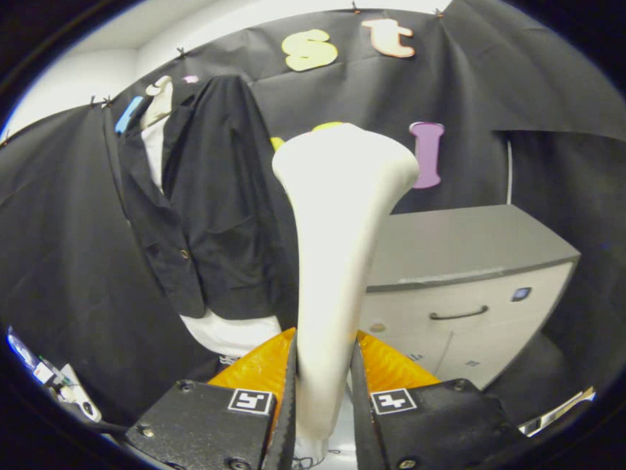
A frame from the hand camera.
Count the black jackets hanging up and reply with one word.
One
Find the depth of the black jacket at pixel x=213, y=206. Tell me briefly.
Estimated at 414 mm.
whats closer to the camera the white shirt at pixel x=231, y=332 or the grey-topped cabinet at pixel x=473, y=285
Tell me briefly.
Going with the grey-topped cabinet.
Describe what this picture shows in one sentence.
A gripper holds a smooth white object with a flared end in front of a dark backdrop with colourful letters, a hanging black jacket and a cabinet with a grey top.
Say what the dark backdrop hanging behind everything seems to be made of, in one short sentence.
It seems to be made of fabric.
